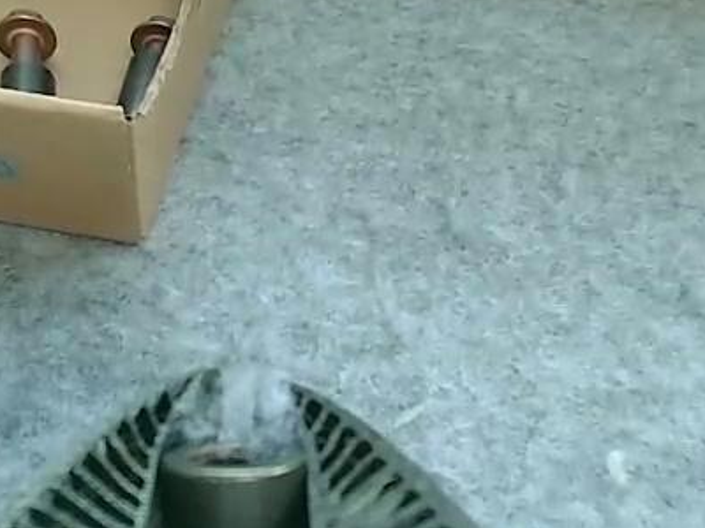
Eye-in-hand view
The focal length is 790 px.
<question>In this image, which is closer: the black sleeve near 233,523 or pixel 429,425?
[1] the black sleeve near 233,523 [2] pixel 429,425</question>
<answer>[1] the black sleeve near 233,523</answer>
